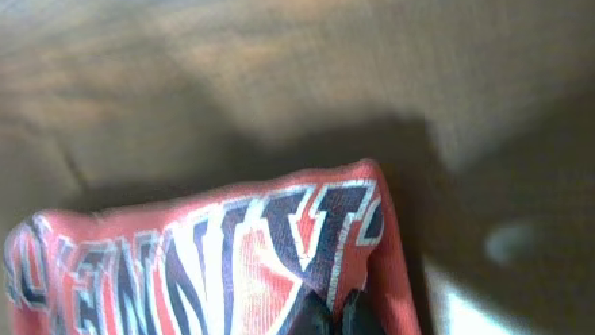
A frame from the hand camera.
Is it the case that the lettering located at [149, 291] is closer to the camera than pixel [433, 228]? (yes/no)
No
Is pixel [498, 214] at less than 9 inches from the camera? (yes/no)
Yes
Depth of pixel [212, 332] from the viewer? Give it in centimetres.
14.3 centimetres
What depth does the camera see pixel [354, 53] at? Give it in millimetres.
122 millimetres
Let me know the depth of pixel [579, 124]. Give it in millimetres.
88 millimetres
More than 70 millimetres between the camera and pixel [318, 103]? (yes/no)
Yes
